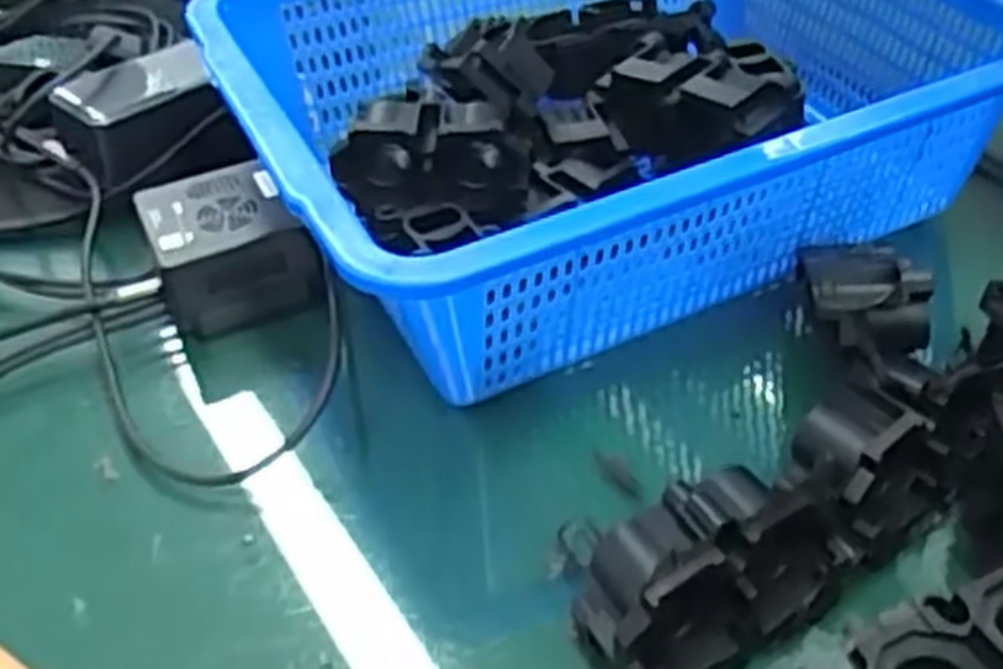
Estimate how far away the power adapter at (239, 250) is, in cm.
57.4
